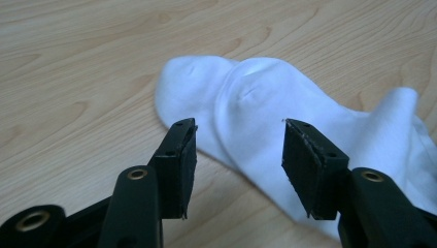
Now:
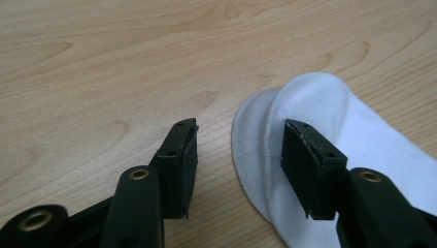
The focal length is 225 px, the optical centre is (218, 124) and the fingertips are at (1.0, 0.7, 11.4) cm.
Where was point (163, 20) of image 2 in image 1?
[111, 30]
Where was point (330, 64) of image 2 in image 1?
[240, 45]
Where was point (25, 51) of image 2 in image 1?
[4, 63]
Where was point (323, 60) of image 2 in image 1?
[234, 43]
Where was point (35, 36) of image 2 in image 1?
[11, 52]
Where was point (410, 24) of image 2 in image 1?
[303, 11]
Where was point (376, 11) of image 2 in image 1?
[277, 5]
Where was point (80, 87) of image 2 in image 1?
[49, 83]
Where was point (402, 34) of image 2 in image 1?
[296, 19]
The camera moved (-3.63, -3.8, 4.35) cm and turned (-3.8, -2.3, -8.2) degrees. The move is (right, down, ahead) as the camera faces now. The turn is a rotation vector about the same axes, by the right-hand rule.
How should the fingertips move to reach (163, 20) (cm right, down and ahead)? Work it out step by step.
Same point in image 1: (111, 30)
Lens distortion: small
With the camera's turn undone = (111, 30) rotated by (3.8, 2.3, 8.2) degrees = (134, 0)
Parallax in x = 134 − 163 = -29 px
Pixels from centre = 134 − 218 = -84 px
Depth = (focal length × move right − pixels from centre × move ahead) / parallax = (225 × (-3.63) − (-84) × 4.35) / (-29) = (-816.75 − (-365.4)) / (-29) = -451.35 / (-29) = 15.6 cm
Right of the camera = (x − centre x) × depth / focal length = (163 − 218) × 15.6 / 225 = -3.8 cm
Down from the camera = (y − centre y) × depth / focal length = (20 − 124) × 15.6 / 225 = -7.2 cm
From the fingertips = (right, down, depth) − fingertips = (-3.8, -7.2, 15.6) − (1.0, 0.7, 11.4) = (-4.8, -7.9, 4.2) cm
Is that point where the fingertips would close? no
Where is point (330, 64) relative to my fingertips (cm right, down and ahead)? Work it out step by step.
Same point in image 1: (240, 45)
Lens distortion: small
With the camera's turn undone = (240, 45) rotated by (3.8, 2.3, 8.2) degrees = (262, 32)
Parallax in x = 262 − 330 = -68 px
Pixels from centre = 262 − 218 = 44 px
Depth = (focal length × move right − pixels from centre × move ahead) / parallax = (225 × (-3.63) − 44 × 4.35) / (-68) = (-816.75 − 191.4) / (-68) = -1008.15 / (-68) = 14.8 cm
Right of the camera = (x − centre x) × depth / focal length = (330 − 218) × 14.8 / 225 = 7.4 cm
Down from the camera = (y − centre y) × depth / focal length = (64 − 124) × 14.8 / 225 = -3.9 cm
From the fingertips = (right, down, depth) − fingertips = (7.4, -3.9, 14.8) − (1.0, 0.7, 11.4) = (6.4, -4.6, 3.4) cm
Is that point where the fingertips would close? no
